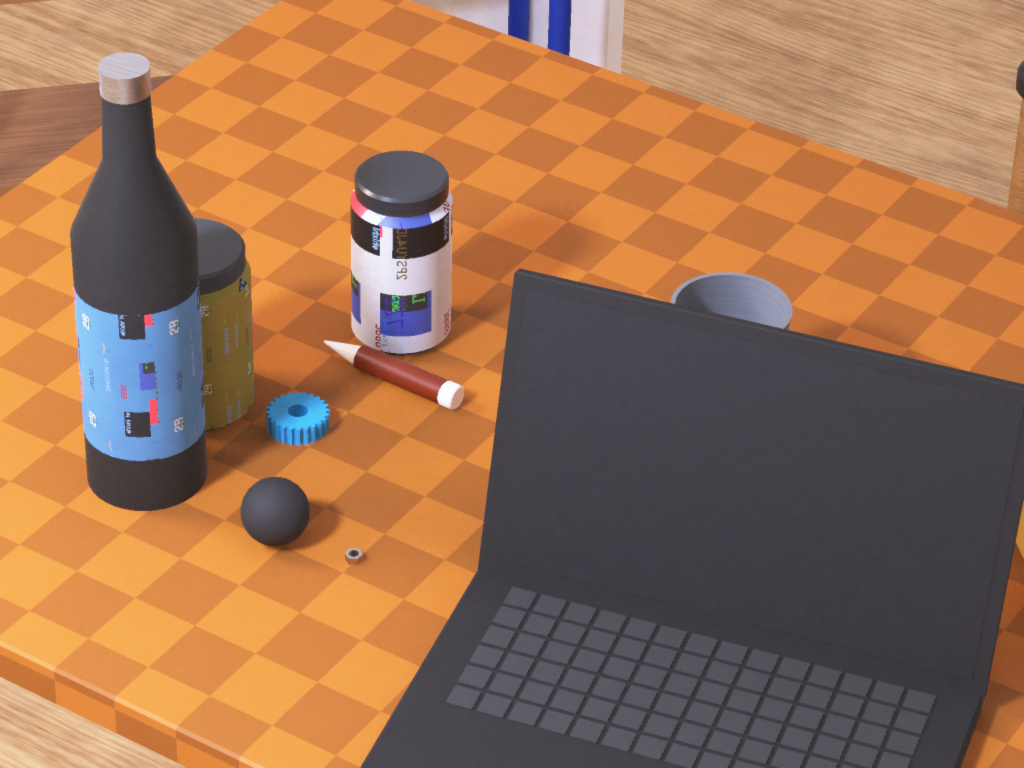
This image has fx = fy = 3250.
depth of the nut at [353, 556]
Report lengths in cm. A rough figure will do. Spell it out.
Two hundred centimetres.
depth of the jar at [401, 252]
Report lengths in cm. A rough figure will do. Spell it out.
Two hundred eleven centimetres.
depth of the marker at [401, 374]
Report lengths in cm. A rough figure will do. Spell it out.
Two hundred thirteen centimetres.
depth of the ball at [275, 511]
Report lengths in cm. A rough figure will do. Spell it out.
One hundred ninety-eight centimetres.
depth of point [257, 128]
Report lengths in cm. A rough figure will do. Spell it out.
Two hundred thirty-nine centimetres.
depth of point [678, 340]
Report lengths in cm. A rough figure will do. Spell it out.
One hundred eighty-eight centimetres.
Given point [238, 157] and point [781, 760], return the one farther from the camera.
Point [238, 157].
Range to point [899, 244], in cm? A rough figure will do. Spell it out.
Two hundred twenty-nine centimetres.
